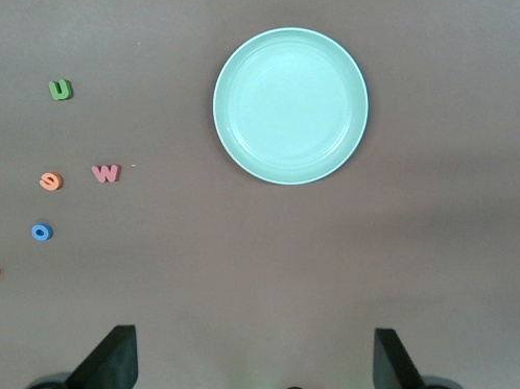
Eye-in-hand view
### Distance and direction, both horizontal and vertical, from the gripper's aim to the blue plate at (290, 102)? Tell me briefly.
About 2.1 cm to the right and 13.2 cm up.

